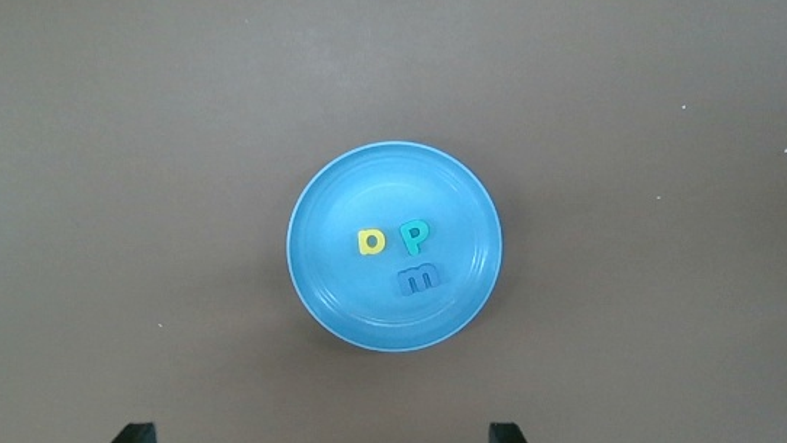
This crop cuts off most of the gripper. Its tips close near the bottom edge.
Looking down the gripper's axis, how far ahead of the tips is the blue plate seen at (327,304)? Roughly 0.367 metres ahead of the tips.
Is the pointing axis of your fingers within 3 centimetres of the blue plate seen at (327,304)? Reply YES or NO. NO
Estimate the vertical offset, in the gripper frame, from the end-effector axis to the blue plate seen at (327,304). You'd move 0.047 metres down.
